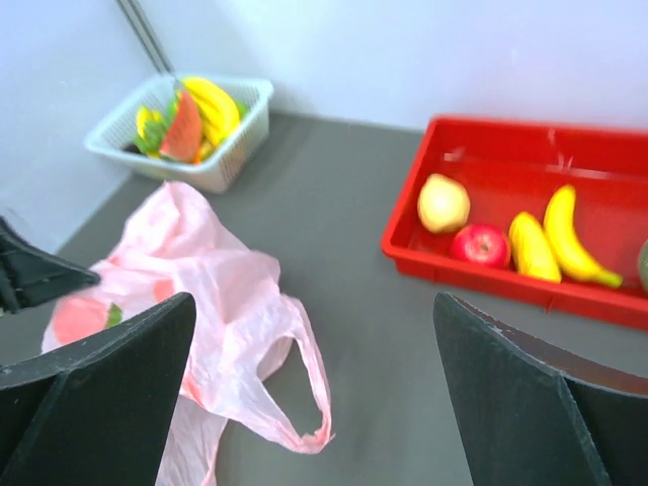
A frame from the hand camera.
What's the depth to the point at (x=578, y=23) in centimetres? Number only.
51.1

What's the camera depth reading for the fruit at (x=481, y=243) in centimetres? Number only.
50.2

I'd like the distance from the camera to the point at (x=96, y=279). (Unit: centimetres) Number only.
44.8

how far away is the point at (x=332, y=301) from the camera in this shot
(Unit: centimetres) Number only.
58.5

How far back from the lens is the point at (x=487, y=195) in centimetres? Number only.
63.4

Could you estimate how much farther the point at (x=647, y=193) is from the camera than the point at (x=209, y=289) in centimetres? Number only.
14.9

